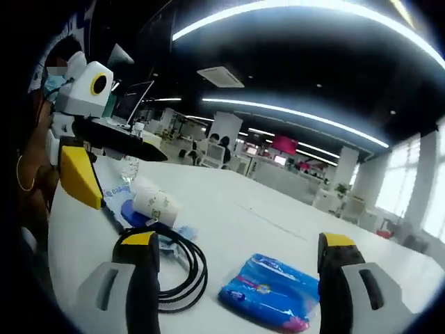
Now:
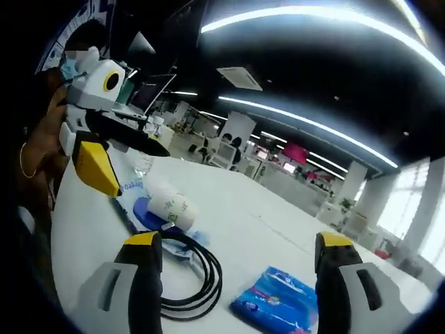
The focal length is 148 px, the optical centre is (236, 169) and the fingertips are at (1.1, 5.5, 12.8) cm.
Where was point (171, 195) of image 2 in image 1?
[153, 192]
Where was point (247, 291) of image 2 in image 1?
[233, 280]
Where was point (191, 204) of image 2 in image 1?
[173, 199]
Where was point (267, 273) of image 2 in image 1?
[252, 260]
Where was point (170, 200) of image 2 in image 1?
[152, 197]
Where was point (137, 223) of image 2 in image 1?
[124, 222]
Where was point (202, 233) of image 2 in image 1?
[189, 228]
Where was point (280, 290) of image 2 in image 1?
[269, 278]
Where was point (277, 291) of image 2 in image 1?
[266, 279]
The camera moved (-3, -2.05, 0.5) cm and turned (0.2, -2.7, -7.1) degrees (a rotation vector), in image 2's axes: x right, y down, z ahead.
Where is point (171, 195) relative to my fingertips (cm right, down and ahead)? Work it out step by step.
In image 1: (153, 192)
Lens distortion: large, but it mostly cancels out here
Corrected for the turn = (153, 192) rotated by (-0.2, 2.7, 7.1) degrees = (160, 182)
Disparity in y = 182 - 195 = -13 px
Pixels from centre = 182 - 169 = 13 px
Depth = (focal length * move down - pixels from centre * move ahead) / disparity = (148 * (-2.05) - 13 * 0.5) / (-13) = (-303.4 - 6.5) / (-13) = -309.9 / (-13) = 23.8 cm
Right of the camera ≈ -11.4 cm
Down from the camera ≈ 4.4 cm
From the fingertips = (right, down, depth) - fingertips = (-11.4, 4.4, 23.8) - (1.1, 5.5, 12.8) = (-12.5, -1.1, 11.0) cm
Is that point where the fingertips would close? no
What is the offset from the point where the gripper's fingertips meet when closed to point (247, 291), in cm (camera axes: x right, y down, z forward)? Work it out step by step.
In image 1: (233, 280)
Lens distortion: too large to triangulate
Depth ≈ 15.1 cm
Right of the camera ≈ 1.4 cm
Down from the camera ≈ 16.7 cm
From the fingertips = (right, down, depth) - fingertips = (1.4, 16.7, 15.1) - (1.1, 5.5, 12.8) = (0.3, 11.2, 2.3) cm
Is that point where the fingertips would close? no
